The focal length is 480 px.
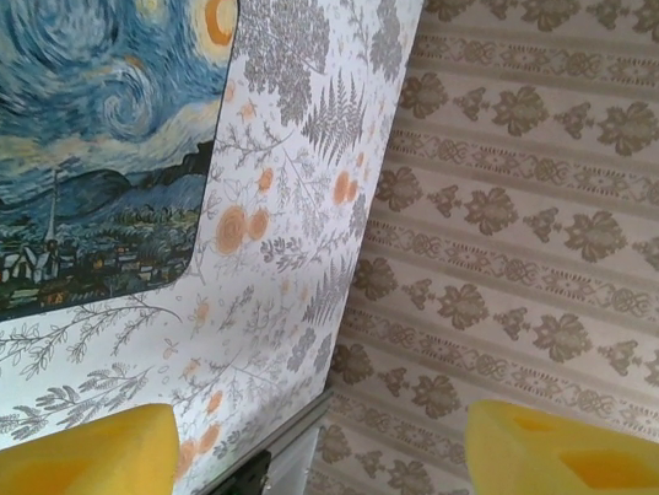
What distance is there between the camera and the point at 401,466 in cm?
73.2

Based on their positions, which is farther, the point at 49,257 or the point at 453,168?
the point at 453,168

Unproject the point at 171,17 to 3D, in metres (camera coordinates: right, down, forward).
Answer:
(-0.054, -0.079, 0.161)

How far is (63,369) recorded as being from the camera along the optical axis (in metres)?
0.255

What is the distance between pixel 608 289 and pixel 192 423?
1.769 ft

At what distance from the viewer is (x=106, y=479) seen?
0.063 metres

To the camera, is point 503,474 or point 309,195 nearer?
point 503,474

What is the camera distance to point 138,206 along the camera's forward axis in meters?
0.172

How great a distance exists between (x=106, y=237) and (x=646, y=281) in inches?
25.96

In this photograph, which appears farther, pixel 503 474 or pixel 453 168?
pixel 453 168

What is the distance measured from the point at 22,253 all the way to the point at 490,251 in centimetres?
62.9

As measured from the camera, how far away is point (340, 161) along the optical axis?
53.9cm

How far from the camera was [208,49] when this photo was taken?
0.599 feet

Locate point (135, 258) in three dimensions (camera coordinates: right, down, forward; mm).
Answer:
(-73, 4, 178)

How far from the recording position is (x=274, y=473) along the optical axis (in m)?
0.621

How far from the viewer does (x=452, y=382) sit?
70.2cm

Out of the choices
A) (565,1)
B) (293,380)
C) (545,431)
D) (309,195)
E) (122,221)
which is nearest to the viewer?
(545,431)

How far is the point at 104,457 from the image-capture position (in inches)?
2.70

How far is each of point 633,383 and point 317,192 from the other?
482 millimetres

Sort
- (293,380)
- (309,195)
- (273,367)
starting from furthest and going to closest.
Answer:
(293,380) → (273,367) → (309,195)

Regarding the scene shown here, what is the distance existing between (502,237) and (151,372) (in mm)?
512

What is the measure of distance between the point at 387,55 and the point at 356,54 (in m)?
0.096

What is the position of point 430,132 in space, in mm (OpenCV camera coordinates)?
(147, -169, 705)
